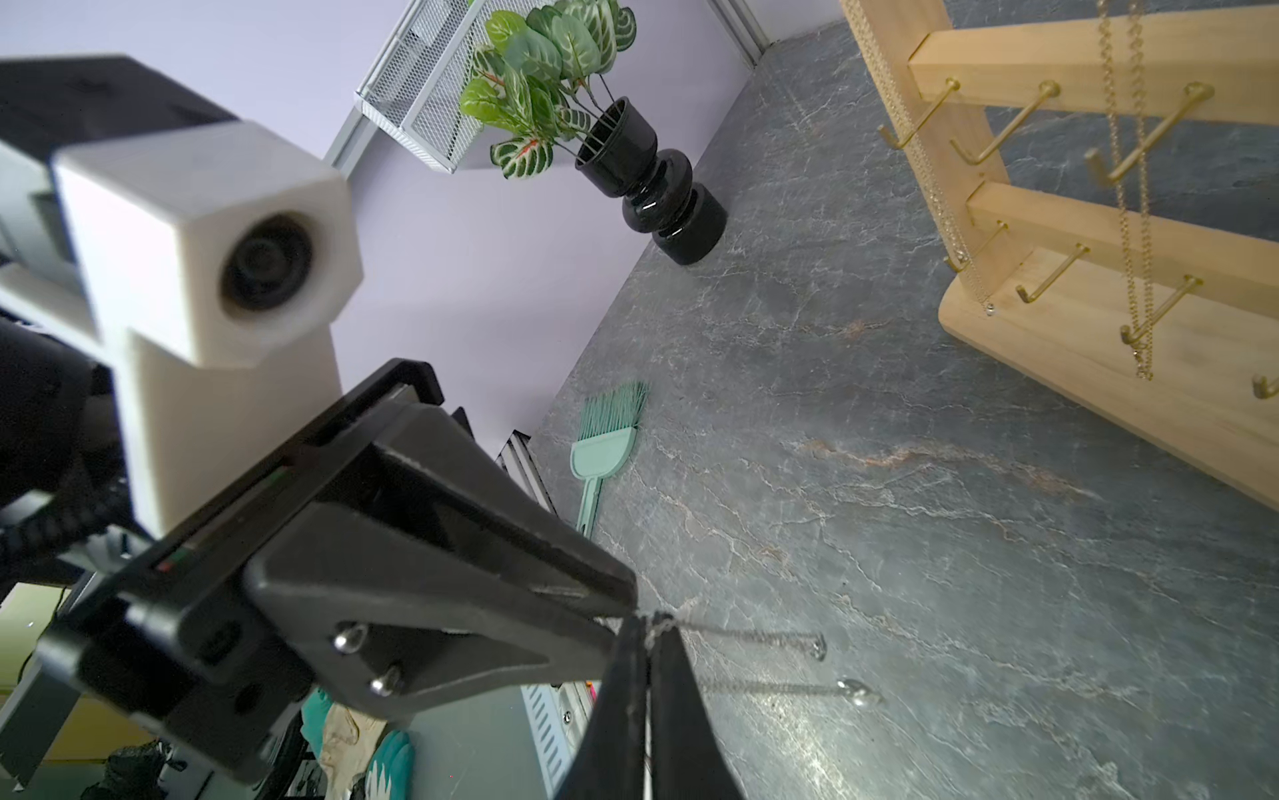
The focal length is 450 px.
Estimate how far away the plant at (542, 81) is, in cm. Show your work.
Actual size ≈ 14.3 cm
Endpoints: (473, 54), (598, 103)
Size in the image = √((598 - 473)² + (103 - 54)²) = 134 px
Depth = focal length · actual size / size in the image = 450 · 14.3 / 134 = 48.0 cm
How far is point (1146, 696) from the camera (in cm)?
19.5
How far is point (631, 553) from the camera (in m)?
0.45
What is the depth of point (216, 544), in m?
0.10
